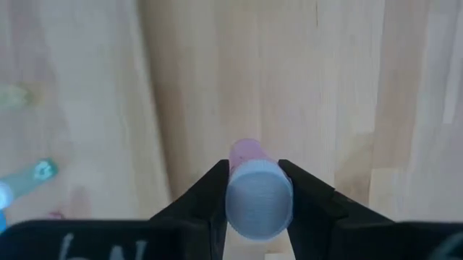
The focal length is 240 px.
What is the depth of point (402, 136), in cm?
29.1
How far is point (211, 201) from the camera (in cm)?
6.6
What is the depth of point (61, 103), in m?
0.242
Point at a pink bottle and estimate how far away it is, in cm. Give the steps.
Position in the image: (259, 190)
Edge pixels: (227, 189), (292, 189)
Span in pixels = 292 - 227 = 65 px
Actual span: about 2.2 cm
Depth = focal length * actual span / span in pixels = 240 * 2.2 / 65 = 8.1 cm
